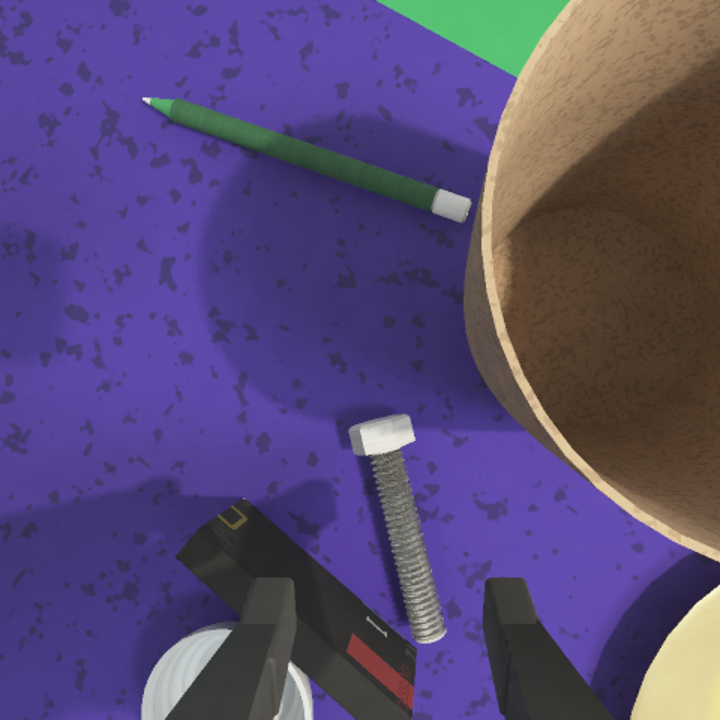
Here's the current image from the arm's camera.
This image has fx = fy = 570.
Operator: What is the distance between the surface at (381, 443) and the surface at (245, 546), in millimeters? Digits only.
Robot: 53
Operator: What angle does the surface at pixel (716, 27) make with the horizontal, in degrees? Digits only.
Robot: 90
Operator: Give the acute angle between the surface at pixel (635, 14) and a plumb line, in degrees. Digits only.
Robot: 0
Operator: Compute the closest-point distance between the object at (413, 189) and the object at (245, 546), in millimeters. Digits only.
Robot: 119
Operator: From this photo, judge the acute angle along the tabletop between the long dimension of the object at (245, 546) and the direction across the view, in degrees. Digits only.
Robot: 40
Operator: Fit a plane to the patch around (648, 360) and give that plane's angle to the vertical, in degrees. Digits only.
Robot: 90
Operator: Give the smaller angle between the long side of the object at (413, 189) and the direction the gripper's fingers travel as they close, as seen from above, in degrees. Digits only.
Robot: 21
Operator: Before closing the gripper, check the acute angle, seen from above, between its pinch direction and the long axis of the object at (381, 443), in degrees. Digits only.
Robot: 76
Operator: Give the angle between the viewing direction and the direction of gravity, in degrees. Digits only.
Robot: 8
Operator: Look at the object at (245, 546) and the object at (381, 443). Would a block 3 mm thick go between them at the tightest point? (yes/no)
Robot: yes
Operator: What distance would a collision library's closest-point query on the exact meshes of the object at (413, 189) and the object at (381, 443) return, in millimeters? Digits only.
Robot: 69
